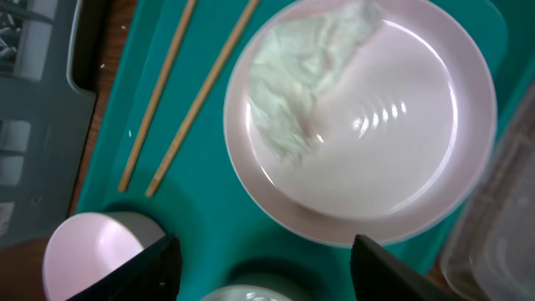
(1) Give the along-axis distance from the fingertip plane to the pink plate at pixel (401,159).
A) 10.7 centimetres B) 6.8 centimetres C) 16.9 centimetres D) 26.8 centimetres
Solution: A
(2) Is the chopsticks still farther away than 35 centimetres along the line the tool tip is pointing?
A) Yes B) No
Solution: B
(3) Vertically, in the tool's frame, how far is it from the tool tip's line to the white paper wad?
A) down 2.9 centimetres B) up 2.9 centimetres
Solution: B
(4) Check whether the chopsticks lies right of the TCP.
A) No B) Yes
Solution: A
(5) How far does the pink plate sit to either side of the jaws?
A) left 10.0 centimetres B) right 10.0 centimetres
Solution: B
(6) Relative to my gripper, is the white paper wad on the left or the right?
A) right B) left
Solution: A
